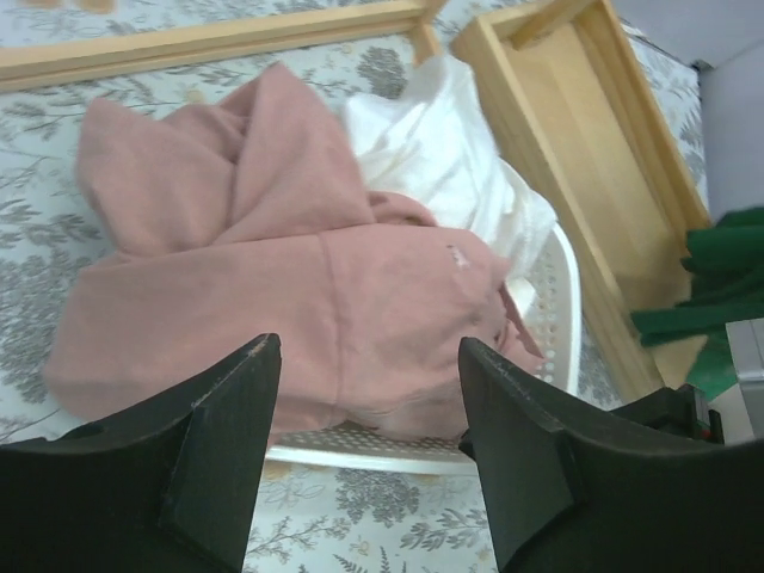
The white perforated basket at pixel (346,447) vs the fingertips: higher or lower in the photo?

lower

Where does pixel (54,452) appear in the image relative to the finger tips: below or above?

below

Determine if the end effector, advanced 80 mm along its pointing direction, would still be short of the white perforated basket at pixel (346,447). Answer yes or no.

no

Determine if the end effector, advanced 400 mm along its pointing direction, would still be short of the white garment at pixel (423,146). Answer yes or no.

no

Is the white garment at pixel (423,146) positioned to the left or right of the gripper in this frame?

right

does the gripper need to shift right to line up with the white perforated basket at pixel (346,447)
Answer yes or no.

no

